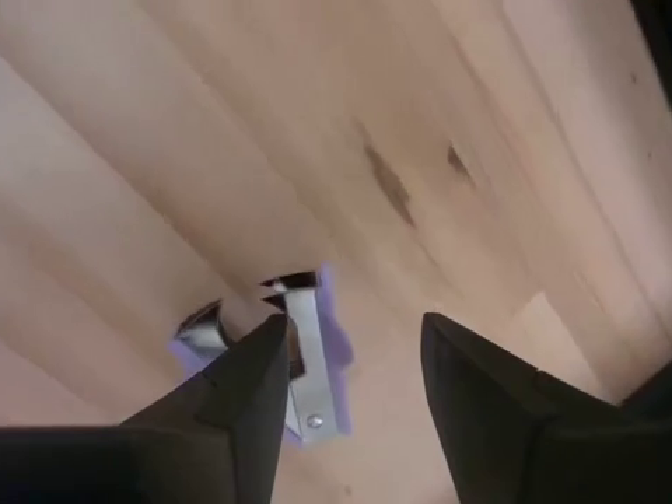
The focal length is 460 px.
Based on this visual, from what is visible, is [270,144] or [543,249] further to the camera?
[543,249]

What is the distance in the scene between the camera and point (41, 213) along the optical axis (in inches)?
4.03

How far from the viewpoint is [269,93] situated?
0.109m

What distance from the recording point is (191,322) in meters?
0.116

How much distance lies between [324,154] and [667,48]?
103mm

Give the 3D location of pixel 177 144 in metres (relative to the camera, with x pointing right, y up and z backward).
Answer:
(-0.038, 0.025, -0.106)

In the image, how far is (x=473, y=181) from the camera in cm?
13.2

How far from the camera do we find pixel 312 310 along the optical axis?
11.0 cm

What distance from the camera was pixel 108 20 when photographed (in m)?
0.095

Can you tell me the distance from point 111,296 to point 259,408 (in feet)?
0.212

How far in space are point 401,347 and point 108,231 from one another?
9.0 cm

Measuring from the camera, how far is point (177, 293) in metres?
0.117

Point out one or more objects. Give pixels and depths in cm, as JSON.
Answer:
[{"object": "small purple-and-metal staple remover", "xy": [300, 352], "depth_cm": 11.4}]

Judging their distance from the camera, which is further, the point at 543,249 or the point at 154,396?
the point at 543,249

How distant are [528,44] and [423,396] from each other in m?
0.110

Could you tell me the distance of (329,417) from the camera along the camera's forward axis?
125 millimetres

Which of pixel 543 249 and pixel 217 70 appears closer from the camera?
pixel 217 70

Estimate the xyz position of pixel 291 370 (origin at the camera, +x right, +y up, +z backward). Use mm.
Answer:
(-11, -30, -116)
